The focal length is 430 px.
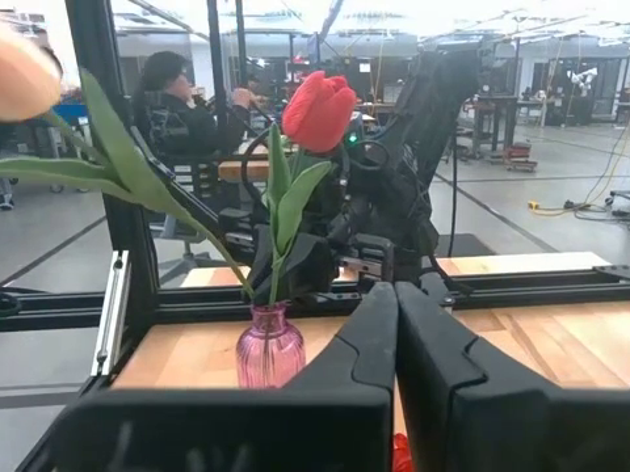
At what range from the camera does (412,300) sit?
8.9 cm

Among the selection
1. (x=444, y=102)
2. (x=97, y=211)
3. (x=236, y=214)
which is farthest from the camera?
(x=97, y=211)

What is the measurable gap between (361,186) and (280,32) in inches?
161.68

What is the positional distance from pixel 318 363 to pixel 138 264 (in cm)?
54.6

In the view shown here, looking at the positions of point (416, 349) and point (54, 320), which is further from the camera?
point (54, 320)

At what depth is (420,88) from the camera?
519mm

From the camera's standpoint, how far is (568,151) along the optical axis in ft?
15.23

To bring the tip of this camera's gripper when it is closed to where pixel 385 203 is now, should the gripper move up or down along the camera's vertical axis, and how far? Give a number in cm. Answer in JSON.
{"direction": "up", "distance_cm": 5.5}

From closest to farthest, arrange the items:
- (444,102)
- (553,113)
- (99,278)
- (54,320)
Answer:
1. (444,102)
2. (54,320)
3. (99,278)
4. (553,113)

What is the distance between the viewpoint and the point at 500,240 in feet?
9.68

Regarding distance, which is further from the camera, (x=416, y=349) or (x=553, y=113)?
(x=553, y=113)

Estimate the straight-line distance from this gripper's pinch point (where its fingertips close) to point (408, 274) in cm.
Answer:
46.9

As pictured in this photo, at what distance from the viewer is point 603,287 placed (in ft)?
1.93

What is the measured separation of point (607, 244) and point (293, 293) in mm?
3188

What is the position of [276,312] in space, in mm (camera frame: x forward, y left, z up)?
(361, 31, -64)

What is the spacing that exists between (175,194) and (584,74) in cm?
517.5

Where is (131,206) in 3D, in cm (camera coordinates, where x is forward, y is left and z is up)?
(53.9, 22.2, 3.6)

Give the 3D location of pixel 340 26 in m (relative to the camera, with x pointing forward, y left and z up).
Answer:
(4.196, -0.264, 2.090)

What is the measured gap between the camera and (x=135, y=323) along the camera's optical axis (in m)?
0.56

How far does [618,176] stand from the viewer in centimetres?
399.2

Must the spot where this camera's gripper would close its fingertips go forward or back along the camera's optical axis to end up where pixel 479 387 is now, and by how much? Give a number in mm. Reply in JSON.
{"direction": "back", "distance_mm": 52}

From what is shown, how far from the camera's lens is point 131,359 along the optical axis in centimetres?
51.8

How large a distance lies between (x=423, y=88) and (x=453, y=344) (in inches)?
19.84

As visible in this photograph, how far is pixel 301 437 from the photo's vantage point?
0.03 meters

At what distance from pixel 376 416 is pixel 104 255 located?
3376 mm

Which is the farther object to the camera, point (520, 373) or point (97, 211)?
point (97, 211)

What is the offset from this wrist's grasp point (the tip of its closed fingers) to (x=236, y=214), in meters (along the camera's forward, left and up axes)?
(0.336, 0.099, 0.040)
